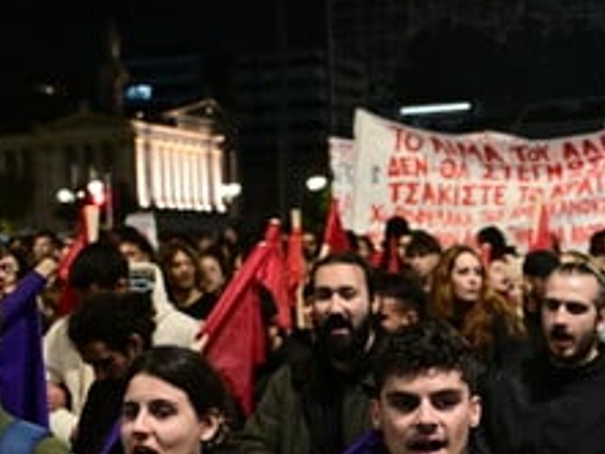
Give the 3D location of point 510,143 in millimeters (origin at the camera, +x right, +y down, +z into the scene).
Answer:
(1794, -722, 13852)

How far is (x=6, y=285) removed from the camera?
9297 mm

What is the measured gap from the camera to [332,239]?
12.8 meters

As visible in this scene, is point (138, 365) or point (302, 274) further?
point (302, 274)

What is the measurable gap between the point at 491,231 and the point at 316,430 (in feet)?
20.8

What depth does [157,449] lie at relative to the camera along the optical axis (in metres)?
4.11

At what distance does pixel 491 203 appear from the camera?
45.9 feet

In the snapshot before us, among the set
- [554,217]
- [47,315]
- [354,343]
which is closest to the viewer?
[354,343]

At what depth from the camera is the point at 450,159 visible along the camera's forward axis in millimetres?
14159

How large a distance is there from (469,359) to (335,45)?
2832 cm

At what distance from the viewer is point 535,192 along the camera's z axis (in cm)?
1368

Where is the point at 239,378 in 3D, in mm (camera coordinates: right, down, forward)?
(-319, 773, 8208)

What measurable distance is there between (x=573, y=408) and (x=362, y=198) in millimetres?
8431

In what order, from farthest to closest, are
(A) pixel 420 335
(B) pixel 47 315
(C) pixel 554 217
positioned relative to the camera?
(C) pixel 554 217 → (B) pixel 47 315 → (A) pixel 420 335

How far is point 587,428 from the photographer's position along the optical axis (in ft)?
19.3

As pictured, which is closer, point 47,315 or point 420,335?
point 420,335

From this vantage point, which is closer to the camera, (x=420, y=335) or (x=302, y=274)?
(x=420, y=335)

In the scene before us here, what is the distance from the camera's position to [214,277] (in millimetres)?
11693

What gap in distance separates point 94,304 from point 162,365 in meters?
2.07

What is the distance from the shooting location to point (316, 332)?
6807 millimetres

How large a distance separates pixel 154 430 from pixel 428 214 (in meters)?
10.3

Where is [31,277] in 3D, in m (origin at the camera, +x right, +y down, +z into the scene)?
(-0.89, 0.17, 5.39)

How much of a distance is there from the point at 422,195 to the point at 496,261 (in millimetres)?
3189
